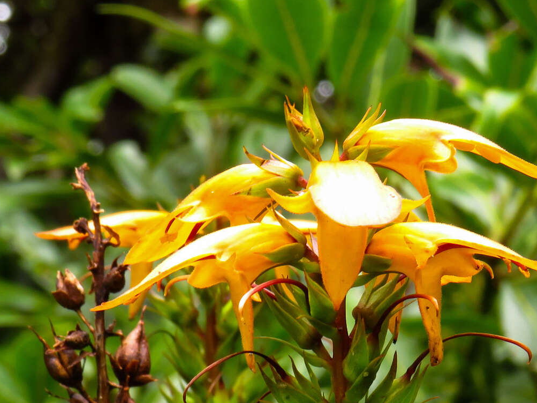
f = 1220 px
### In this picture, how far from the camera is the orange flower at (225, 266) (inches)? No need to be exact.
9 in

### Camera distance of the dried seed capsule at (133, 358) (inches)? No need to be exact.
9 in

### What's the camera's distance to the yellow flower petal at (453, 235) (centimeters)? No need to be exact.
21 cm

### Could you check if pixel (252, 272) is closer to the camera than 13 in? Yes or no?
yes

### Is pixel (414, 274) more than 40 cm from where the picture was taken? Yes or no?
no

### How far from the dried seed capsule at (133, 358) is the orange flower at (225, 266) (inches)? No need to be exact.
1 in

